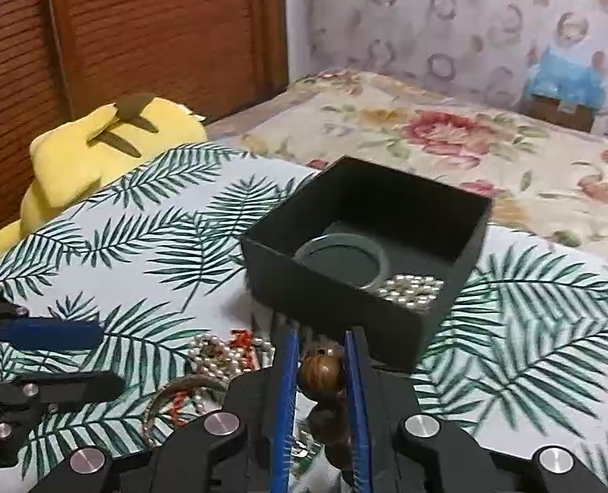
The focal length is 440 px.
From this vantage point, how far off is the point at x=557, y=297 (inches)? Roughly is fine. Use a full sentence. Answer: The point at x=557, y=297 appears at a camera distance of 11 inches.
From this vantage point, how far off is the point at x=158, y=140 (inches)? Roughly is fine. Use a full sentence. Answer: The point at x=158, y=140 appears at a camera distance of 30 inches.
From this vantage point, how far off is the point at x=266, y=326 (inches)? Roughly is fine. Use a full sentence. Answer: The point at x=266, y=326 appears at a camera distance of 11 inches.
From this vantage point, how far off is the point at x=271, y=34 (inches)? Roughly is fine. Use a full sentence. Answer: The point at x=271, y=34 appears at a camera distance of 54 inches.
